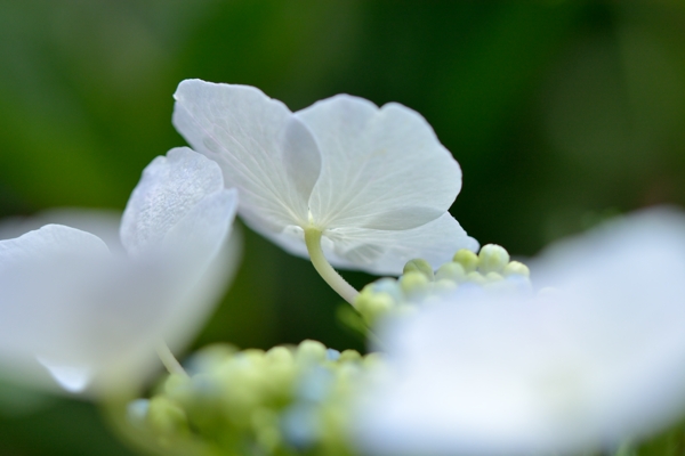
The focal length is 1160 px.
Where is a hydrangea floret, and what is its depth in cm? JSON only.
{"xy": [329, 176], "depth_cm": 12.2}
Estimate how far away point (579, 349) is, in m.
0.089
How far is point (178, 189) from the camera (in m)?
0.123
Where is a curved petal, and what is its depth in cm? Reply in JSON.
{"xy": [384, 245], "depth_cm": 14.2}
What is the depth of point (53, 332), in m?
0.101
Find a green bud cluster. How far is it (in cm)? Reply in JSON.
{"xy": [440, 281], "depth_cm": 12.2}
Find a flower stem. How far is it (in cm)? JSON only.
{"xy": [328, 267], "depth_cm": 13.4}
